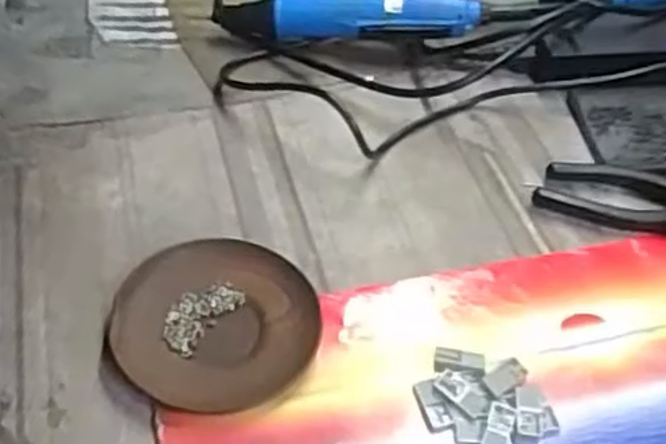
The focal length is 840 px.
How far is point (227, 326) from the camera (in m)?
0.470
